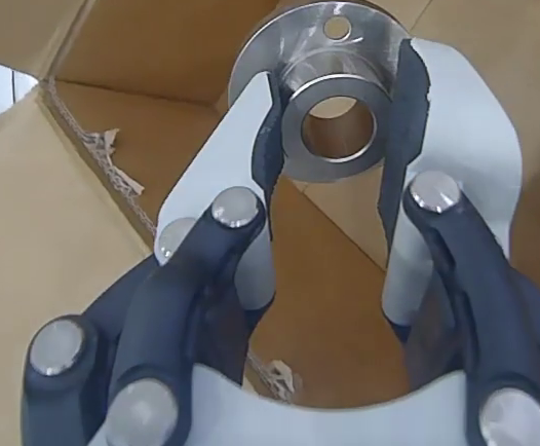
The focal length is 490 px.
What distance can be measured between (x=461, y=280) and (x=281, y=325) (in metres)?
0.183

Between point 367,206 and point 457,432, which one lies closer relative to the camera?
point 457,432

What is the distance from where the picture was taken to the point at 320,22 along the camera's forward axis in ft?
0.384

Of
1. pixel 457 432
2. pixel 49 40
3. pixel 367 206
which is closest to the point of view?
pixel 457 432

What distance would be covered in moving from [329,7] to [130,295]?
7.8 cm

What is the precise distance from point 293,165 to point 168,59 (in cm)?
25.3

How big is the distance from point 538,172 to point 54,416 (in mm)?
283

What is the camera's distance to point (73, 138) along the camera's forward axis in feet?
0.943

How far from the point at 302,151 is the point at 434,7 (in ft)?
0.798

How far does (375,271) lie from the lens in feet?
1.146

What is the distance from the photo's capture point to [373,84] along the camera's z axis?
0.382ft

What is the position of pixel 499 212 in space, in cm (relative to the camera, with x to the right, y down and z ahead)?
(4.1, -0.1, 8.9)

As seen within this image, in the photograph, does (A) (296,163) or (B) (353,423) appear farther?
(A) (296,163)

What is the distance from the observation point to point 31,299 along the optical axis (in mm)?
262

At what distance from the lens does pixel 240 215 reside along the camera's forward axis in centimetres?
8.9

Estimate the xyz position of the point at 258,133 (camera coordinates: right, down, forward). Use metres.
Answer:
(-0.004, -0.019, 0.106)

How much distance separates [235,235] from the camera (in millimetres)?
88

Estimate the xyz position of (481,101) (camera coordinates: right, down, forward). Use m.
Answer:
(0.043, -0.024, 0.096)

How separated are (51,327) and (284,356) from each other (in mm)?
167

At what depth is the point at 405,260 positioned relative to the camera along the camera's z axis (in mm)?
88

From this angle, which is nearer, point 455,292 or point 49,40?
point 455,292

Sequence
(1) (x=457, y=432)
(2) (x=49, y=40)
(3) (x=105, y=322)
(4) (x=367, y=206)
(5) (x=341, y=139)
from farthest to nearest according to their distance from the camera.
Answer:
(4) (x=367, y=206) → (2) (x=49, y=40) → (5) (x=341, y=139) → (3) (x=105, y=322) → (1) (x=457, y=432)

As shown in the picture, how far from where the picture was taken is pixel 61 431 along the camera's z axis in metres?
0.074
